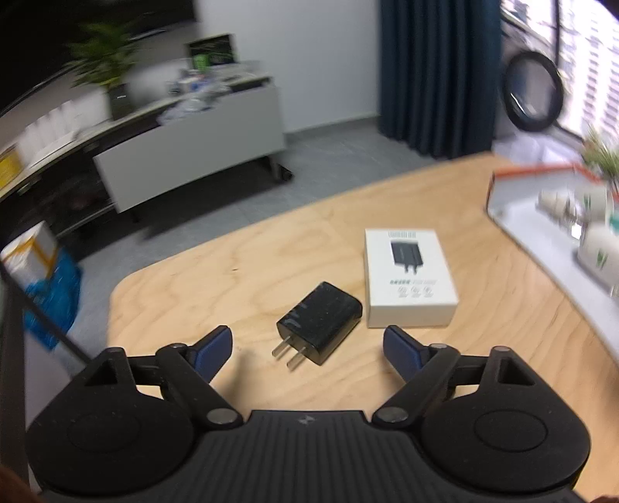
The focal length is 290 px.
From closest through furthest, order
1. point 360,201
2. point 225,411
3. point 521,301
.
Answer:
point 225,411 → point 521,301 → point 360,201

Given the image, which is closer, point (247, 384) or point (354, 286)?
point (247, 384)

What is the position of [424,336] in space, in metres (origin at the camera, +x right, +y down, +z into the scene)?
(0.083, 0.052, 0.191)

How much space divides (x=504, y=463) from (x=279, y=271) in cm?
23.1

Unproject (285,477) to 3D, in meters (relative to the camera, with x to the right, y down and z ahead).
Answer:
(-0.004, 0.039, 0.042)

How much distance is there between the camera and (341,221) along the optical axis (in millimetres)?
300

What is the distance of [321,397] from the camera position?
0.559 ft

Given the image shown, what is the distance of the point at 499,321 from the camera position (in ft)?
0.628

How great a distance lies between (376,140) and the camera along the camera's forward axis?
1.432m

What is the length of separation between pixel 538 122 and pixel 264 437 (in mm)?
1722

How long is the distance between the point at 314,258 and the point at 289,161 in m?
1.146

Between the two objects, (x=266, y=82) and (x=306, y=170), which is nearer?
(x=266, y=82)

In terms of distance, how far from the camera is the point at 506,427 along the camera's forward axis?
4.6cm

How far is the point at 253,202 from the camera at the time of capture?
3.497 ft

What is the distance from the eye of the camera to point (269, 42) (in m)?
1.043

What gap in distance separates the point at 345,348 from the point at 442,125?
4.157 ft

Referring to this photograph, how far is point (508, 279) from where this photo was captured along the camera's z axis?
0.219m

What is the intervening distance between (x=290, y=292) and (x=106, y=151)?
2.650 ft

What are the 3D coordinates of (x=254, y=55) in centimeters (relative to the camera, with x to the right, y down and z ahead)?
(-25.1, -96.6, 106.4)

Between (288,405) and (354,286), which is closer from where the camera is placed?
(288,405)

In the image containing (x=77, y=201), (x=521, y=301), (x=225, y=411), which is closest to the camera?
(x=225, y=411)

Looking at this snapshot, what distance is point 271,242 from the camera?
0.285 m

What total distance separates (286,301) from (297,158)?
121.6cm
